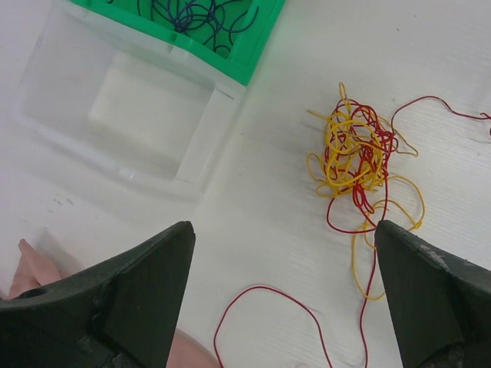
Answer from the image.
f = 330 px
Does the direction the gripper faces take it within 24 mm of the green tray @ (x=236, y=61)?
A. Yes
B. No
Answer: B
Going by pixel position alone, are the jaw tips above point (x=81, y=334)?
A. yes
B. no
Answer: A
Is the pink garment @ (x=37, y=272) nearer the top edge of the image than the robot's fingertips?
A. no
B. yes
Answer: A
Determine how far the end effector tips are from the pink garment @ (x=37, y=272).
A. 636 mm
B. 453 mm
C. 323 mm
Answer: C
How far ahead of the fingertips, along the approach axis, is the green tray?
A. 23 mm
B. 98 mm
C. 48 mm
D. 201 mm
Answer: D
